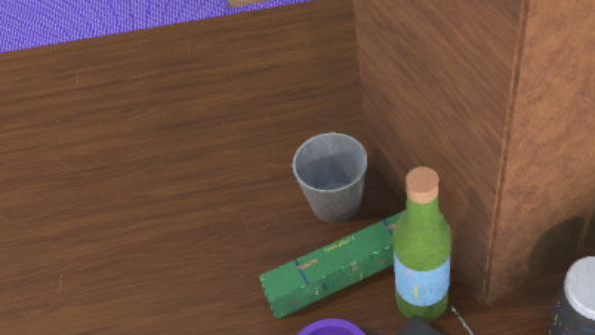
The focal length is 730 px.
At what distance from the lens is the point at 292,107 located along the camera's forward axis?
1052mm

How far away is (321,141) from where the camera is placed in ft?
2.97

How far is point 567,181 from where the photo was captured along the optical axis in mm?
698

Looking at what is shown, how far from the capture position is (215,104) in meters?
1.07

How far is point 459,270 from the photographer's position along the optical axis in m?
0.84

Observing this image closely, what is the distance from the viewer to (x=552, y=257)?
2.693 feet

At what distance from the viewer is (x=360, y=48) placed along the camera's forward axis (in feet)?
2.67

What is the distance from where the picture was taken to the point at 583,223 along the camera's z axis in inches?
31.35

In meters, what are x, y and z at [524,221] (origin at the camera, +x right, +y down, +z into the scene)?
(0.229, 0.055, 0.714)

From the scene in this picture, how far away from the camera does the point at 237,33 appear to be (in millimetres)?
1165
